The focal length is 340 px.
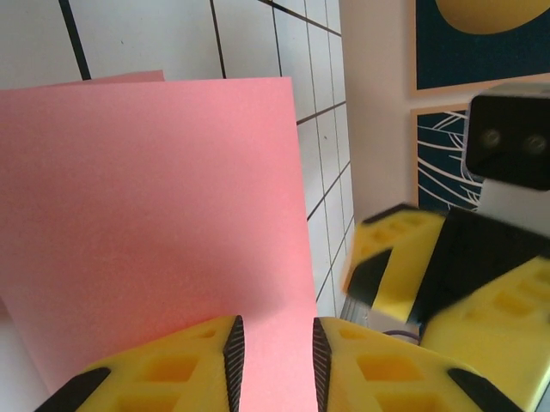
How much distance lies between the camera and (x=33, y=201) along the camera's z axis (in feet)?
0.245

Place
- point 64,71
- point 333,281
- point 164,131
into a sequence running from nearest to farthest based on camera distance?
1. point 164,131
2. point 64,71
3. point 333,281

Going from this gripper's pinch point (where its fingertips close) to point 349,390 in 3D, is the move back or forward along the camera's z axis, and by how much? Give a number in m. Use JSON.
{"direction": "back", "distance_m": 0.036}

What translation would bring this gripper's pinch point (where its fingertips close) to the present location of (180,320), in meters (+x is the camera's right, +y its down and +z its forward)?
(-0.028, -0.002, 0.004)

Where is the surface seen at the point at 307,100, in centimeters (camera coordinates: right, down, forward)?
(3.6, -11.4, 36.1)

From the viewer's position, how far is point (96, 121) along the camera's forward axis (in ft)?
0.258

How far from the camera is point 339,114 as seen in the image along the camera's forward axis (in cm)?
50.9

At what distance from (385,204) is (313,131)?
0.343 meters

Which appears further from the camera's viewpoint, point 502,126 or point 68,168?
point 502,126

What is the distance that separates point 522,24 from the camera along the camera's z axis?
1.669 feet

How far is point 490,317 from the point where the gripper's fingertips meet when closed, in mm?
67

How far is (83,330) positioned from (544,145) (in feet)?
0.596

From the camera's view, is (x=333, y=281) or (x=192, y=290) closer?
(x=192, y=290)

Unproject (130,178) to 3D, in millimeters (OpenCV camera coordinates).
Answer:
(-36, -7, 85)

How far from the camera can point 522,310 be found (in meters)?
0.108

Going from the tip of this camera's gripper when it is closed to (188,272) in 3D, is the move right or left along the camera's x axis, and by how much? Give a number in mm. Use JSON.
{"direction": "left", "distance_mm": 26}

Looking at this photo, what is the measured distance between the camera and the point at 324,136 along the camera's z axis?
0.431 meters

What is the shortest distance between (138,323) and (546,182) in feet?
0.555

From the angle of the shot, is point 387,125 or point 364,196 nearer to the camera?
point 387,125

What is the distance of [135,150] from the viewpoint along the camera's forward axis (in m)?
0.084

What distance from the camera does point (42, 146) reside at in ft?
0.241

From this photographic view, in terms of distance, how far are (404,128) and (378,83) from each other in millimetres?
92

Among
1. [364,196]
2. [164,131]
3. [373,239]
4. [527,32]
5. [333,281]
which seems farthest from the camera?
[364,196]

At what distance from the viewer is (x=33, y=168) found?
73mm

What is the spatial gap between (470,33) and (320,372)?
623 mm

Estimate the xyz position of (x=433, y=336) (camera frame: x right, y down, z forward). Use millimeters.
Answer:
(52, 42, 109)

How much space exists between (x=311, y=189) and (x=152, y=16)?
255 millimetres
